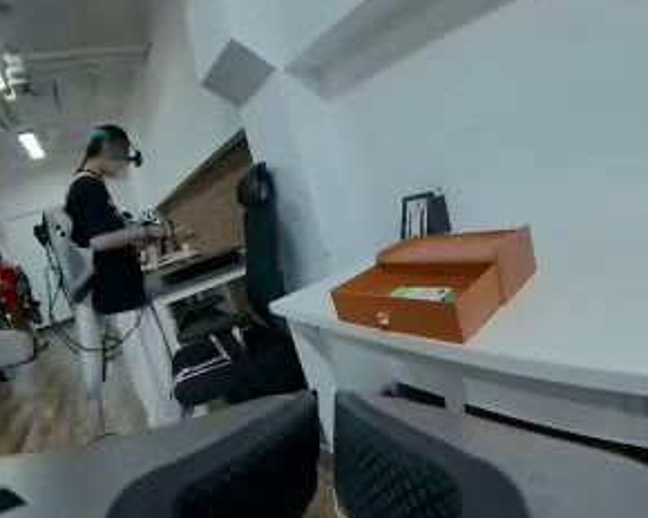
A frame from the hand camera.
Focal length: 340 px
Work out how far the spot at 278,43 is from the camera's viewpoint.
roughly 4.1 feet

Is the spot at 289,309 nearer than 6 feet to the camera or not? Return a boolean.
true

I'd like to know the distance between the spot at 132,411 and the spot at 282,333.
roughly 5.1 feet

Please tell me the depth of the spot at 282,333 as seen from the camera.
roughly 4.6 feet

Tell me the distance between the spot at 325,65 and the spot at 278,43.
roughly 0.7 feet

